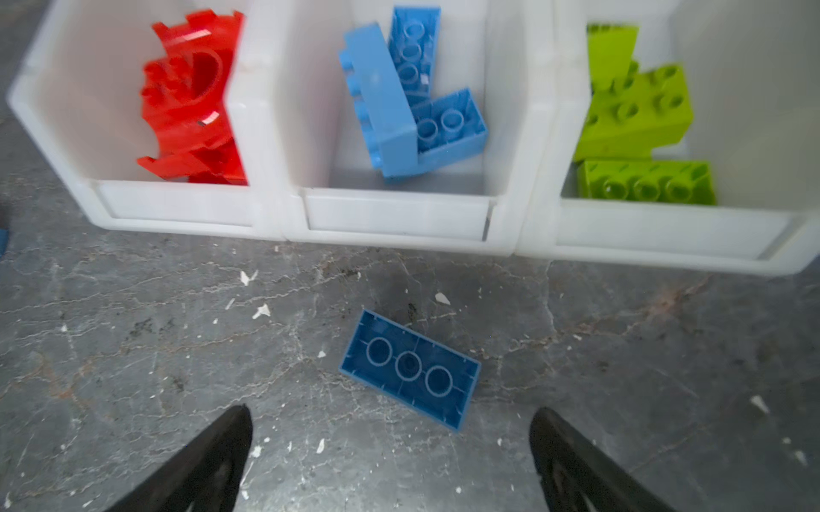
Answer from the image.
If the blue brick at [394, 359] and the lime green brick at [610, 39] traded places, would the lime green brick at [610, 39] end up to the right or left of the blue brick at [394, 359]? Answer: left
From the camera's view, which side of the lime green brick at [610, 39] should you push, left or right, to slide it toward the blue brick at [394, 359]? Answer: right
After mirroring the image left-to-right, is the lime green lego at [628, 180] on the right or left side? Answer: left
